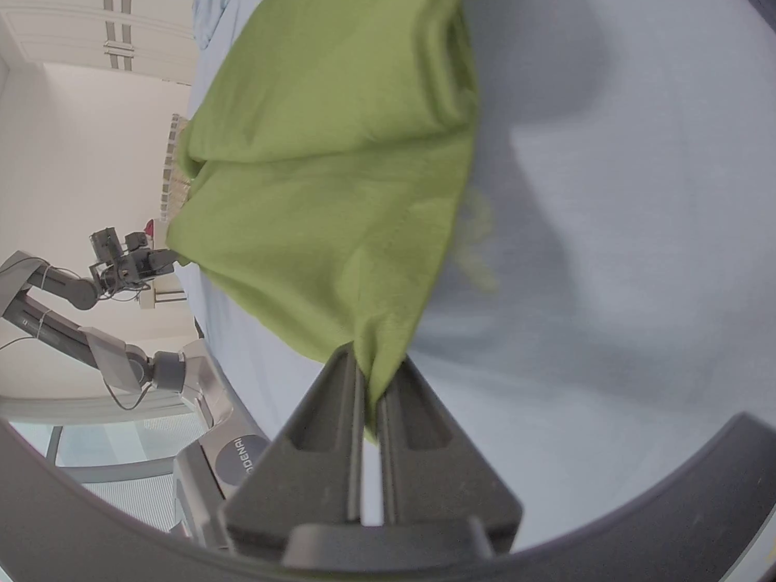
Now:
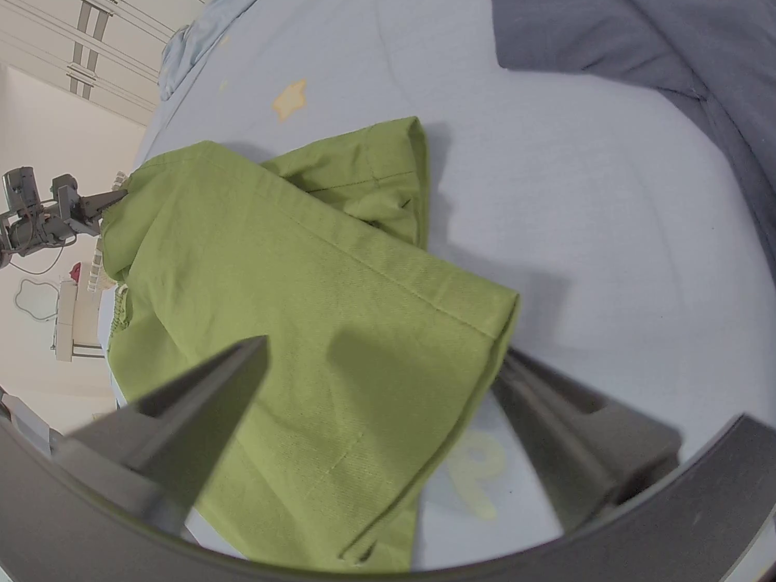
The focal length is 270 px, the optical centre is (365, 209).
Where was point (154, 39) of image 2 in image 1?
out of view
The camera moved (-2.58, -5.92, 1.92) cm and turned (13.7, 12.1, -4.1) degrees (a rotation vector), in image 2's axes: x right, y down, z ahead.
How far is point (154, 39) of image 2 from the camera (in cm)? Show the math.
In image 1: out of view, so can't triangulate
Depth ≈ 107.9 cm
